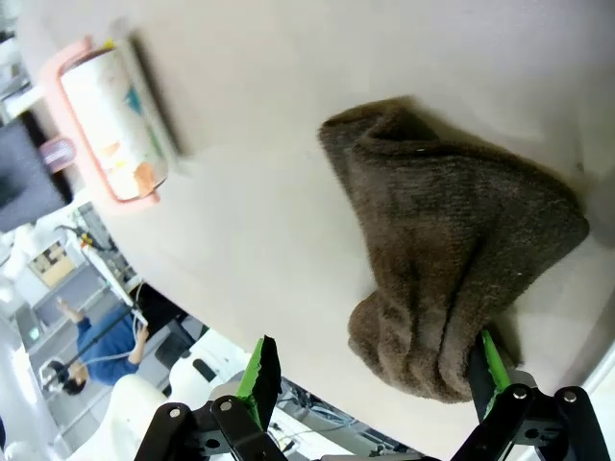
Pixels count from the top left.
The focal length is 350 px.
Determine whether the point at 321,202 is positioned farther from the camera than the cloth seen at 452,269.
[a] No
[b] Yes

b

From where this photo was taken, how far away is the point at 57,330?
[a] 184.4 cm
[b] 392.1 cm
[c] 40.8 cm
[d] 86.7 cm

b

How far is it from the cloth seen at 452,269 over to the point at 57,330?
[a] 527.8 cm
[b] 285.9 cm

a

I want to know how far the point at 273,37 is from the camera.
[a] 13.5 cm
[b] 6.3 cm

a

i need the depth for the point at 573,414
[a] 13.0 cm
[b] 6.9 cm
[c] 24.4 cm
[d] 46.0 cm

b

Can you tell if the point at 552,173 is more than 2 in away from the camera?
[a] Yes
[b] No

a

